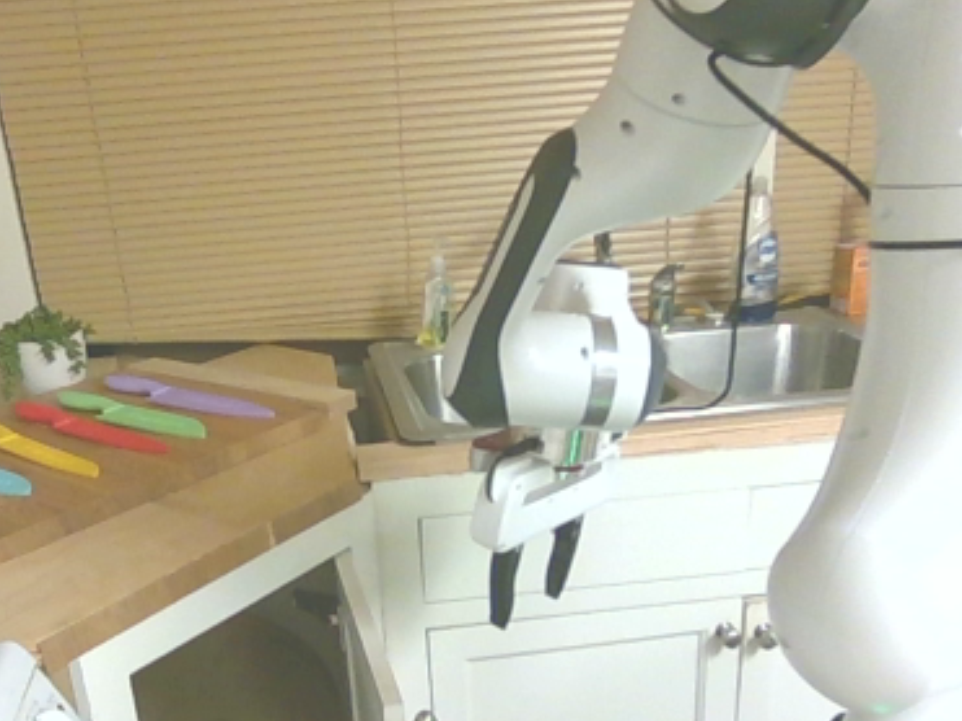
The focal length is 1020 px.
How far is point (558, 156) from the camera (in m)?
0.679
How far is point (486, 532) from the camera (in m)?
0.914
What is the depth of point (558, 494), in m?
0.965
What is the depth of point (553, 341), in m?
0.801
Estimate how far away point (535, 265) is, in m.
0.726
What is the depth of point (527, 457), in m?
0.929
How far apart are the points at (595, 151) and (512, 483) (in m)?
0.320
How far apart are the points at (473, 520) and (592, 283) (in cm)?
23.0
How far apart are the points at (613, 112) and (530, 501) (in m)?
0.378
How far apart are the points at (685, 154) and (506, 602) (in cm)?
47.6
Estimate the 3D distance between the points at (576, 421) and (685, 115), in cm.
26.7
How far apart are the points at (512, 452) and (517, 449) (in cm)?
0.9
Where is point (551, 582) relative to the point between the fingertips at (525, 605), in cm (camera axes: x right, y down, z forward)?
3.0, -2.1, 2.3
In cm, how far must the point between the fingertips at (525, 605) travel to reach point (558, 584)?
4.5
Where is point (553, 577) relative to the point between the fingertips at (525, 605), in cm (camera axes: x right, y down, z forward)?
3.2, -2.7, 1.9
